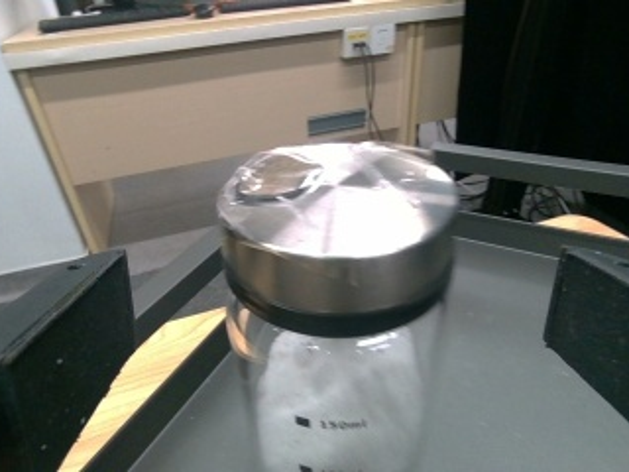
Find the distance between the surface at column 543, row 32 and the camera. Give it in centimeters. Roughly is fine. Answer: Around 116 cm.
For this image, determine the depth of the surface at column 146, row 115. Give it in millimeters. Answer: I'd estimate 1321 mm.
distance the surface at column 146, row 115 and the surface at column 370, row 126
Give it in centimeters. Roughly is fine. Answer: Around 79 cm.
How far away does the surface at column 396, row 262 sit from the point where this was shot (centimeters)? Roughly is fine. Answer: Around 8 cm.
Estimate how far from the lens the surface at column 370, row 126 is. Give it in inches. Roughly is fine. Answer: The surface at column 370, row 126 sits about 63 in away.
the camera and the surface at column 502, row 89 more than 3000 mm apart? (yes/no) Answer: no
